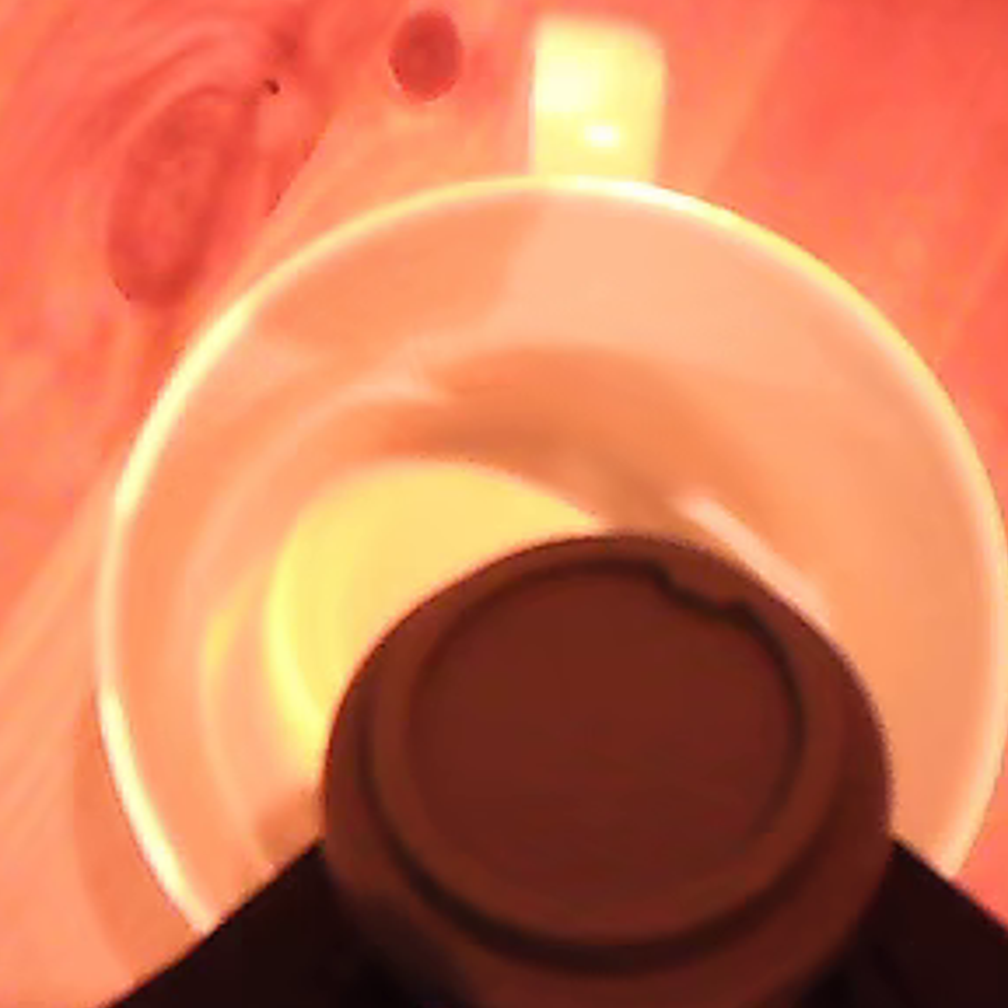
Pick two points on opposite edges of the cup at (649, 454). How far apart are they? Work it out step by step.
True size ≈ 7.6 cm
Opposite edges: (118, 494), (962, 431)
Size in pixels = sqrt((962 - 118)^2 + (494 - 431)^2) = 846 px
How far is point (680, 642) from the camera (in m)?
0.106
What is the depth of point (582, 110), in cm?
15.8
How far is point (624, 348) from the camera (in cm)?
17.6
